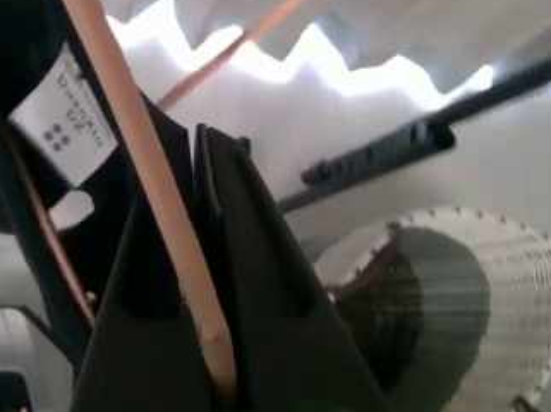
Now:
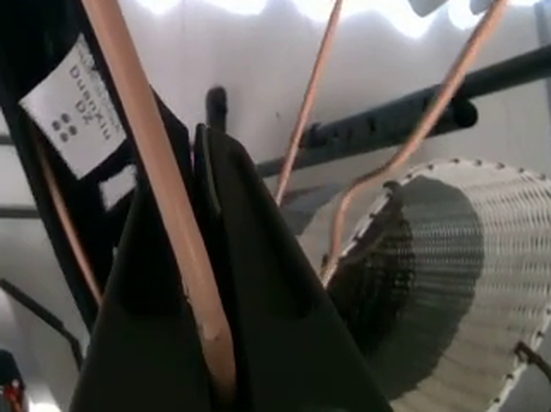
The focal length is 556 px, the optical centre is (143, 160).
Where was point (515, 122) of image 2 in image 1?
[536, 205]
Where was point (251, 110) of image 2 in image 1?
[273, 160]
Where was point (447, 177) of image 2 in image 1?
[453, 232]
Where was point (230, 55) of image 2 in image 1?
[257, 111]
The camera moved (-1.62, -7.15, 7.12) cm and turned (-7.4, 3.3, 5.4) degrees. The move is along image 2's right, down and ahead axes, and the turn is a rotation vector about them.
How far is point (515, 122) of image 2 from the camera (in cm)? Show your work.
In image 1: (536, 205)
Lens distortion: too large to triangulate
Depth: about 127.5 cm
